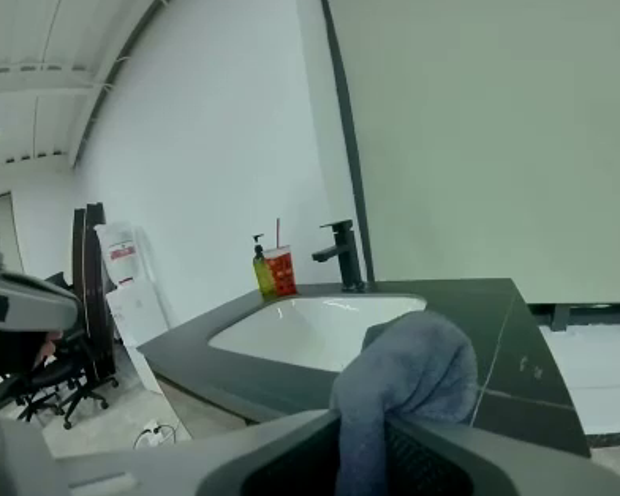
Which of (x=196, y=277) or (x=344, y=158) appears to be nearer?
(x=344, y=158)

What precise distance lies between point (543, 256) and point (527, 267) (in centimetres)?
6.8

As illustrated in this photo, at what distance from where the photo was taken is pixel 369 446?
0.239 feet

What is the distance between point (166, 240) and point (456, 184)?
1553 millimetres

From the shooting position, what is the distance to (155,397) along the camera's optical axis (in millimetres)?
1448

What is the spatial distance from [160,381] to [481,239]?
1044 millimetres

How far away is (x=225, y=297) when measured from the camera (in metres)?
1.19

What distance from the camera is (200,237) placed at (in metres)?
1.21

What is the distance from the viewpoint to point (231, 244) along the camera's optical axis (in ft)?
3.53

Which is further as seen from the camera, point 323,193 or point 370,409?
point 323,193

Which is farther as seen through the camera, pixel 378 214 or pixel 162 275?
pixel 162 275

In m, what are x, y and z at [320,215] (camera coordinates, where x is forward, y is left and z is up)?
(0.798, -0.032, 0.108)

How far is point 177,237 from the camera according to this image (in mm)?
1344

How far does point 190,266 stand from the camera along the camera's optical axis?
1.32 metres

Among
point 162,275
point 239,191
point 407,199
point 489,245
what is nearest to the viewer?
point 489,245

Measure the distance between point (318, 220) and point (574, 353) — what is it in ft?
3.34

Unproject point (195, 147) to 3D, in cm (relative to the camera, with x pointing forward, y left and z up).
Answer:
(111.6, 55.0, 48.2)

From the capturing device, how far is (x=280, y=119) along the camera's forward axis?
826 mm

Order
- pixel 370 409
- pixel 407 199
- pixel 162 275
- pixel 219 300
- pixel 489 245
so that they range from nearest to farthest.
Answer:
1. pixel 370 409
2. pixel 489 245
3. pixel 407 199
4. pixel 219 300
5. pixel 162 275

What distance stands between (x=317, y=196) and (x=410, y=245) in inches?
15.49

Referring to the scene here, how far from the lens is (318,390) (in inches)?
9.12

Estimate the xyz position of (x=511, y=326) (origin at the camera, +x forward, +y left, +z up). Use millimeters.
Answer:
(233, -270, -97)

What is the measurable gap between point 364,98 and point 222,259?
911 millimetres
